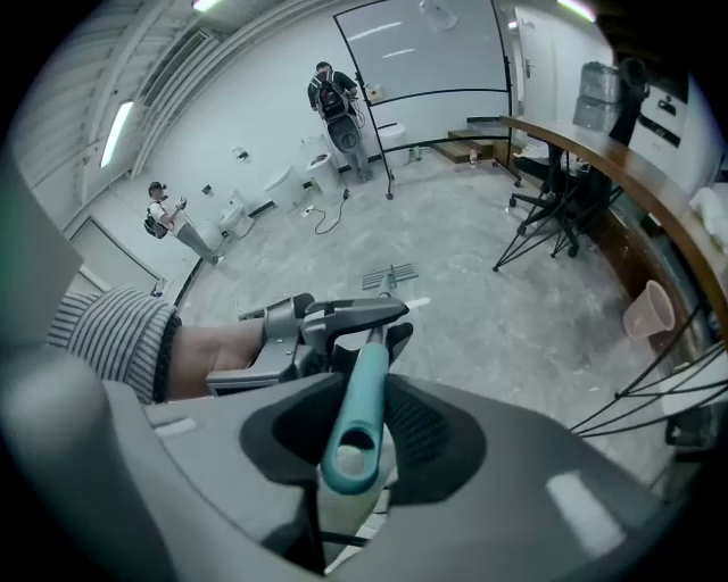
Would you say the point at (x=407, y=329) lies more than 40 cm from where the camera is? no
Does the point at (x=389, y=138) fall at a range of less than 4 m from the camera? yes
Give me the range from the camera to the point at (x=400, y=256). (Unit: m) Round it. 1.10 m
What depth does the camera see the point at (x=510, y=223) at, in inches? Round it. 37 in
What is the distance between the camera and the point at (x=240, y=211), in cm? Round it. 245 cm
